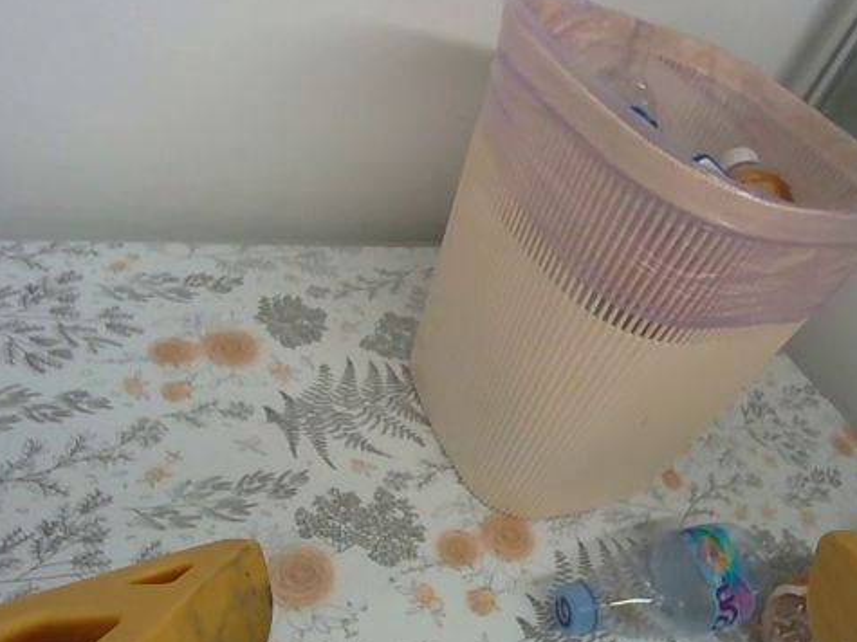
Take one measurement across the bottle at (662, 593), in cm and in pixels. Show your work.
True size ≈ 6.5 cm
Endpoints: (653, 543), (670, 637)
Size in the image = √((670 - 653)² + (637 - 543)²) = 96 px
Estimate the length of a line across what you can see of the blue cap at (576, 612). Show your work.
True size ≈ 3.2 cm
Endpoints: (567, 583), (584, 634)
Size in the image = √((584 - 567)² + (634 - 583)²) = 54 px
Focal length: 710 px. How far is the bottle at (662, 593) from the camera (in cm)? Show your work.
Distance from the camera = focal length · true size / size in the image = 710 · 6.5 / 96 = 48.1 cm
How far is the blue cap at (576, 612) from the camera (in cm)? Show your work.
Distance from the camera = focal length · true size / size in the image = 710 · 3.2 / 54 = 42.1 cm
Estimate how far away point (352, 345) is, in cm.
59.2
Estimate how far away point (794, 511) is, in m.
0.64
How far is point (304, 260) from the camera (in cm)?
65.1
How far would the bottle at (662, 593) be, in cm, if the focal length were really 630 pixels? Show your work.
Distance from the camera = focal length · true size / size in the image = 630 · 6.5 / 96 = 42.7 cm
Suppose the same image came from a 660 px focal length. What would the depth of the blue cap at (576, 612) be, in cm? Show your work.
Distance from the camera = focal length · true size / size in the image = 660 · 3.2 / 54 = 39.1 cm
